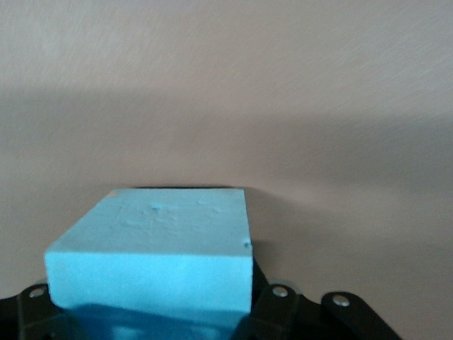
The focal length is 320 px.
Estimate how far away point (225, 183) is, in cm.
15.5
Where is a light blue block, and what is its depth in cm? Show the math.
Location: (160, 252)
Edge pixels: (45, 257), (252, 257)
Size in pixels = 252 - 45 = 207 px
True size: about 6.1 cm
Depth = focal length * true size / size in pixels = 320 * 6.1 / 207 = 9.4 cm
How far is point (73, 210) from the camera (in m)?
0.17
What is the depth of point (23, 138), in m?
0.17
